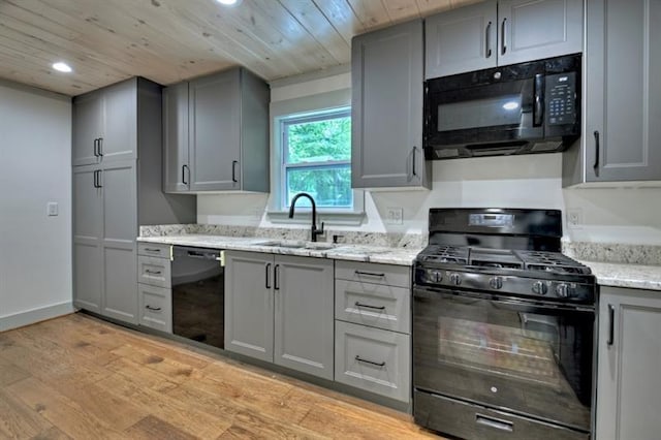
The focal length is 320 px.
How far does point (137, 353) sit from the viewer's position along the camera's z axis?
8.60 feet

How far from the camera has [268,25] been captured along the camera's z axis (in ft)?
6.89

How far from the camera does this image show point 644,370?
54.0 inches

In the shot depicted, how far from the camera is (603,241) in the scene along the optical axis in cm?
191

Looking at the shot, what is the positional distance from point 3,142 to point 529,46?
171 inches

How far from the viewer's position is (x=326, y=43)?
234 cm

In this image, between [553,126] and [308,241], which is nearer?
[553,126]

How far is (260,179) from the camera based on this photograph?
9.72ft

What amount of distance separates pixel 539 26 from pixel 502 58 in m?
0.22

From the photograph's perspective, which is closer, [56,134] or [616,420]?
[616,420]

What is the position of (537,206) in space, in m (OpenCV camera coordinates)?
(1.34, -0.09, 2.06)

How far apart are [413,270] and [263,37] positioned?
189cm

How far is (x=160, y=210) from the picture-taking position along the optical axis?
3.20 metres

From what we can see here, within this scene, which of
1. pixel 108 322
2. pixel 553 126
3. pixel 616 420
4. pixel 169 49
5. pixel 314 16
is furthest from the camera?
pixel 108 322

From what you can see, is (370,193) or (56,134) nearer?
(370,193)

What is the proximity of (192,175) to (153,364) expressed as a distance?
1.64 meters

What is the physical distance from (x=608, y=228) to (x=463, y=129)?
1.06 m

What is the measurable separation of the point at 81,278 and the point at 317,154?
9.62ft

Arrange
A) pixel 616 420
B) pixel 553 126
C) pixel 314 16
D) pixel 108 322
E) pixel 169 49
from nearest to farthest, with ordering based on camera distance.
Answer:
pixel 616 420
pixel 553 126
pixel 314 16
pixel 169 49
pixel 108 322

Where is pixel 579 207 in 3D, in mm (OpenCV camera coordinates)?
(1541, -80, 1970)

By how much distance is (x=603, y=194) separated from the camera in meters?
1.92

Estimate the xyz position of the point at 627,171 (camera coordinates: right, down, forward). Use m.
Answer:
(1.48, -0.24, 1.58)

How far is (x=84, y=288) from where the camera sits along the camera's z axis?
3.45 meters
